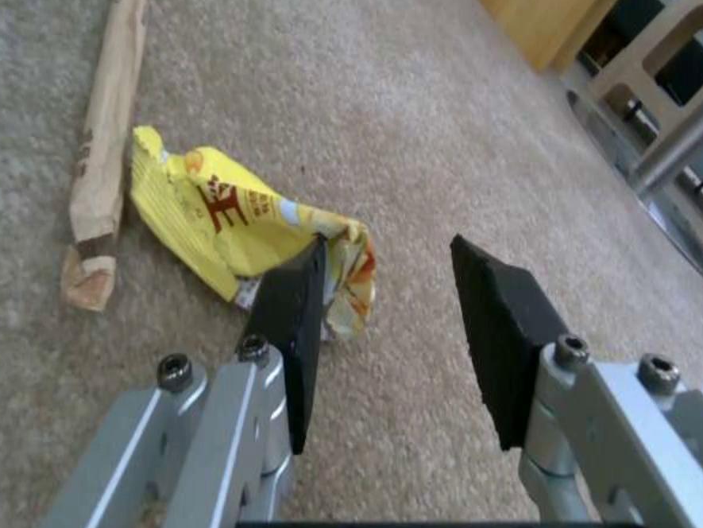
Please compute the straight-line distance between the wooden stick @ (104, 154) and the yellow wrapper @ (238, 223). Give it in inches. Answer in JSON. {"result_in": 2.0}
does the yellow wrapper @ (238, 223) exceed 2.9 inches in distance from the camera
Answer in JSON. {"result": true}
How far away from the viewer does pixel (96, 302) sit? Give it in inches. Answer in JSON. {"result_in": 4.6}
Straight-line distance, pixel (483, 154) to pixel (39, 215)? Give it in inches. Answer in JSON. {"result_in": 15.3}
